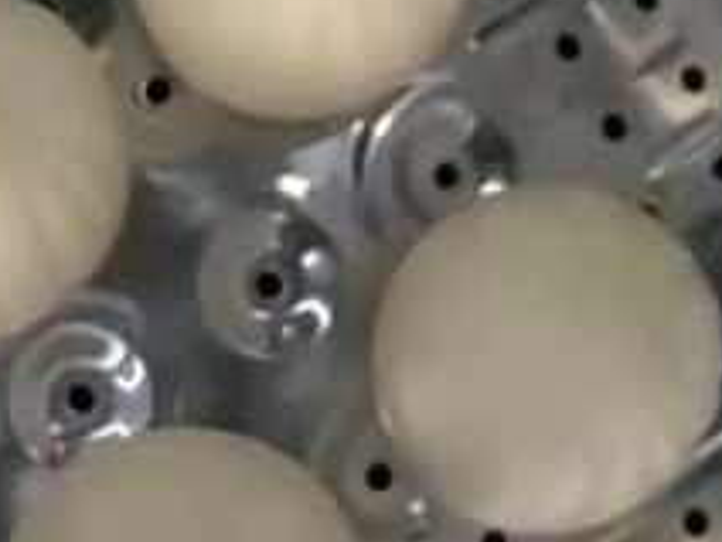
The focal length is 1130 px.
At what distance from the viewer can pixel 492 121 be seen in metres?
0.279

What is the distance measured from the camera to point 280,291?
261mm

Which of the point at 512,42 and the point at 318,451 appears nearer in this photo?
the point at 318,451

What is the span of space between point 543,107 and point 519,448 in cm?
8.5

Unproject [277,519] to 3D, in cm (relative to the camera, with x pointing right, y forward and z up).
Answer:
(-1.7, 22.7, -5.0)

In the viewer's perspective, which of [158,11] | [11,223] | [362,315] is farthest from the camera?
[362,315]

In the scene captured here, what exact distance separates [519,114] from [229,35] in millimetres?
78

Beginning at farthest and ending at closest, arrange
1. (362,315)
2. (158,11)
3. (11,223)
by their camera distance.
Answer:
(362,315)
(158,11)
(11,223)

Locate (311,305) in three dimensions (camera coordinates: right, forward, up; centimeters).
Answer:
(-1.2, 26.3, -0.8)

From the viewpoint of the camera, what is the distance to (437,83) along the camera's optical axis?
0.277 meters

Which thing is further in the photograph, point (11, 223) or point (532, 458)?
point (532, 458)

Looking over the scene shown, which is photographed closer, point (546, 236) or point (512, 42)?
point (546, 236)

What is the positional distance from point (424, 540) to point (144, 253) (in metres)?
0.092

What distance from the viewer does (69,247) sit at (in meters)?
0.218

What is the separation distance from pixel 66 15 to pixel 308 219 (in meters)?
0.072

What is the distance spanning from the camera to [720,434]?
0.283 meters

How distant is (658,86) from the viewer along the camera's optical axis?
0.292m

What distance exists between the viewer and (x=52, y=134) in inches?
8.39

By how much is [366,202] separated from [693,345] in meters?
0.076

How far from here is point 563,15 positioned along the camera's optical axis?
28.8cm

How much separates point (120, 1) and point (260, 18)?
0.042 m

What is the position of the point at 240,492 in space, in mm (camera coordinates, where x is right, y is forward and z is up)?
(-25, 227, -45)

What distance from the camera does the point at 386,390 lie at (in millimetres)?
255
